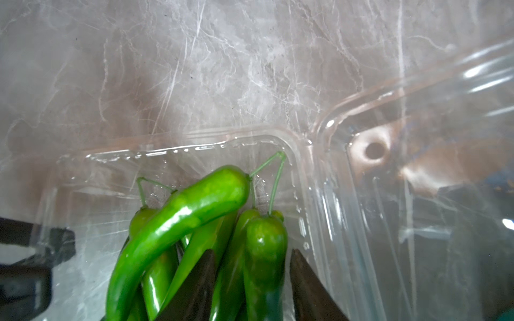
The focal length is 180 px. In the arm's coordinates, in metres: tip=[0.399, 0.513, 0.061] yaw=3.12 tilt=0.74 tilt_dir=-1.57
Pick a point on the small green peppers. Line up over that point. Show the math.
Small green peppers: pixel (189, 210)
Spot straight below the gripper: (253, 260)
Offset right in the picture ≈ -0.032 m
Offset up in the picture ≈ 0.023 m
Picture right, in the arm's axes = (cos(yaw), sin(yaw)) = (cos(3.12), sin(3.12)) = (-1.000, 0.022)
Picture up, in the arm's axes = (-sin(yaw), cos(yaw)) = (-0.022, -1.000)
Move = offset right * picture right + offset up * picture up = -0.032 * (-1.000, 0.022) + 0.023 * (-0.022, -1.000) = (0.031, -0.024) m
New position = tip + move = (0.399, 0.513) + (0.031, -0.024) = (0.430, 0.489) m
Length of the move = sqrt(0.031^2 + (-0.024)^2) = 0.039 m
Already lined up (within 0.02 m)? 0.039 >= 0.02, so no
